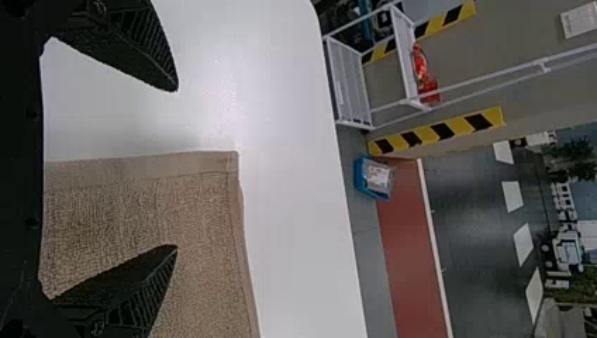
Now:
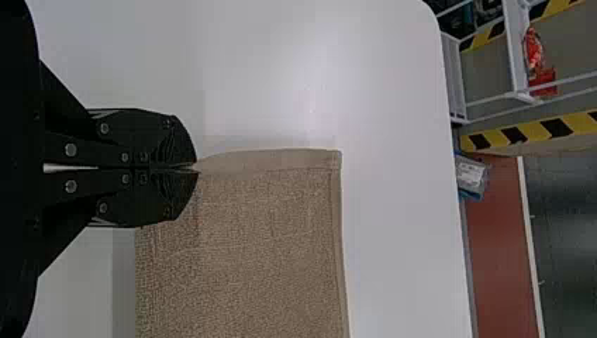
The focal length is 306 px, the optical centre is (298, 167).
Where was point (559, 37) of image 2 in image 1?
[438, 53]
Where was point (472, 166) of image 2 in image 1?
[379, 169]
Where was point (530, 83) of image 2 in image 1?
[419, 91]
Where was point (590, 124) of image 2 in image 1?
[467, 127]
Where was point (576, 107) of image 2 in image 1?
[456, 113]
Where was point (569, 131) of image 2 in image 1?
[452, 134]
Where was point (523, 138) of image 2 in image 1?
[418, 141]
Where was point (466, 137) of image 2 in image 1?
[373, 142]
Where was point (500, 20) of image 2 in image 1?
[392, 37]
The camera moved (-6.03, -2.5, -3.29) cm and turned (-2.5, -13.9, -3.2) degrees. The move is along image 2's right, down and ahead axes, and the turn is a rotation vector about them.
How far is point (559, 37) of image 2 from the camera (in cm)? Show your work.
Match in image 1: (438, 53)
Lens distortion: small
Without the rotation = (438, 53) rotated by (2.5, 13.9, 3.2) degrees = (554, 29)
Disparity in y = 29 - 37 = -8 px, too small to triangulate
Depth by eye ≈ 152.6 cm
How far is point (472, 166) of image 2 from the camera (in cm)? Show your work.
Match in image 1: (379, 169)
Lens distortion: small
Without the rotation = (379, 169) rotated by (2.5, 13.9, 3.2) degrees = (466, 162)
Disparity in x = 466 - 472 = -6 px, too small to triangulate
Depth by eye ≈ 176.2 cm
